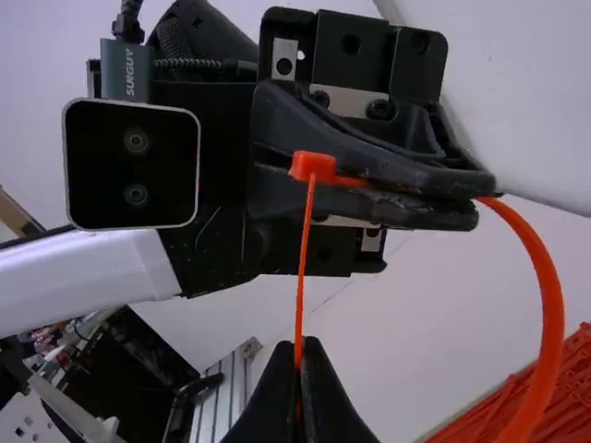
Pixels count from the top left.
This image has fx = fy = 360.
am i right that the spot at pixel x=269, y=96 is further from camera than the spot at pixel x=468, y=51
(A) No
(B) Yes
A
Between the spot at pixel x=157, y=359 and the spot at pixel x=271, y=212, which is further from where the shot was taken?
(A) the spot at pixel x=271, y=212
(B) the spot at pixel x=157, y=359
B
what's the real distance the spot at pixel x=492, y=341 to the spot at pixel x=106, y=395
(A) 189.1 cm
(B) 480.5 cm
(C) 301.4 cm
A
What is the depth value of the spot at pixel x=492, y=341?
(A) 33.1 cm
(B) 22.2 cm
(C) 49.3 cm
C
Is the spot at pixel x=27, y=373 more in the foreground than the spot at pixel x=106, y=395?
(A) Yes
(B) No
A
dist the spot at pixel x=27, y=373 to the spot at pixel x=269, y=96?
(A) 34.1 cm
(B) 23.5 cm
A
